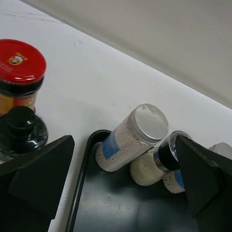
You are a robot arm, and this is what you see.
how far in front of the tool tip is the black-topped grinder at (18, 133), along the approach ~2.5 centimetres
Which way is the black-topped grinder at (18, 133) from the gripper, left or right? Left
